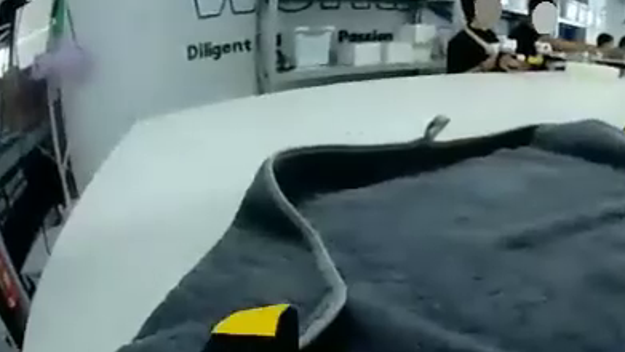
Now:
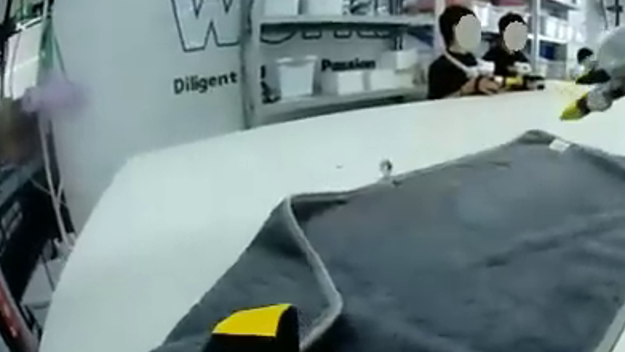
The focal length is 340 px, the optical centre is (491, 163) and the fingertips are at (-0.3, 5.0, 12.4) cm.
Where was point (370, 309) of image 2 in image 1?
[379, 298]
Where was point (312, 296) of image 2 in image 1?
[311, 281]
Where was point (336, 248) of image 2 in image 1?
[337, 226]
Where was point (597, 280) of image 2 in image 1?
out of view
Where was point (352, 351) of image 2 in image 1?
[360, 346]
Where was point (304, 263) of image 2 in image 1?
[301, 243]
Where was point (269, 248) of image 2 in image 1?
[258, 225]
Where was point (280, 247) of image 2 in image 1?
[271, 224]
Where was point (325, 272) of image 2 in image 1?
[326, 254]
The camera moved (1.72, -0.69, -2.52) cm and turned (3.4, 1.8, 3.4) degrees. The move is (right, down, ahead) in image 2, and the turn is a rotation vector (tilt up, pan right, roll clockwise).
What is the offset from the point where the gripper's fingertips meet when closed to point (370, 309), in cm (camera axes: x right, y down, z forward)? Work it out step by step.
In image 1: (379, 298)
Lens distortion: too large to triangulate
Depth: about 20.2 cm
Right of the camera: about -8.1 cm
Down from the camera: about 9.7 cm
Offset = (right, down, depth) - fingertips = (-8.1, 9.7, 20.2) - (-0.3, 5.0, 12.4) = (-7.8, 4.7, 7.8) cm
Would closing now pinch that exact spot? no
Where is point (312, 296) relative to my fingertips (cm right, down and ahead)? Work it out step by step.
In image 1: (311, 281)
Lens distortion: too large to triangulate
Depth: about 20.1 cm
Right of the camera: about -12.5 cm
Down from the camera: about 9.3 cm
Offset = (right, down, depth) - fingertips = (-12.5, 9.3, 20.1) - (-0.3, 5.0, 12.4) = (-12.2, 4.3, 7.7) cm
Would closing now pinch that exact spot? no
